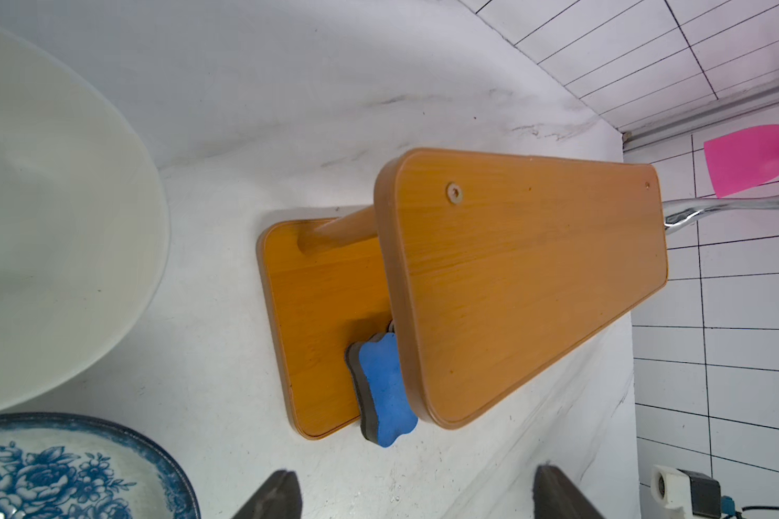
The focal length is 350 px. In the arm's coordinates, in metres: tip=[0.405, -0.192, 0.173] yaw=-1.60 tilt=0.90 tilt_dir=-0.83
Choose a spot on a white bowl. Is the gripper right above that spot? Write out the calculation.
White bowl: at (27, 216)
Where the gripper would land: (230, 395)
Offset right in the picture ≈ -0.090 m
Offset up in the picture ≈ 0.086 m
Picture right, in the arm's axes = (cos(yaw), sin(yaw)) = (cos(-1.60), sin(-1.60)) = (-0.029, -1.000)
Picture up, in the arm's axes = (-sin(yaw), cos(yaw)) = (1.000, -0.029)
Move = offset right × picture right + offset up × picture up = -0.090 × (-0.029, -1.000) + 0.086 × (1.000, -0.029) = (0.089, 0.088) m
New position = tip + move = (0.405, -0.192) + (0.089, 0.088) = (0.494, -0.104) m
Distance to move = √(0.089² + 0.088²) = 0.125 m
Lined up (within 0.02 m)? 0.125 ≥ 0.02, so no
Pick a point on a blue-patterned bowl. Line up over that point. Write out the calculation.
Blue-patterned bowl: at (34, 504)
Where the gripper would land: (230, 395)
Offset right in the picture ≈ -0.079 m
Offset up in the picture ≈ -0.030 m
Picture right, in the arm's axes = (cos(yaw), sin(yaw)) = (cos(-1.60), sin(-1.60)) = (-0.029, -1.000)
Picture up, in the arm's axes = (-sin(yaw), cos(yaw)) = (1.000, -0.029)
Move = offset right × picture right + offset up × picture up = -0.079 × (-0.029, -1.000) + (-0.030) × (1.000, -0.029) = (-0.028, 0.080) m
New position = tip + move = (0.405, -0.192) + (-0.028, 0.080) = (0.377, -0.112) m
Distance to move = √((-0.028)² + 0.080²) = 0.085 m
Already lined up (within 0.02 m)? 0.085 ≥ 0.02, so no
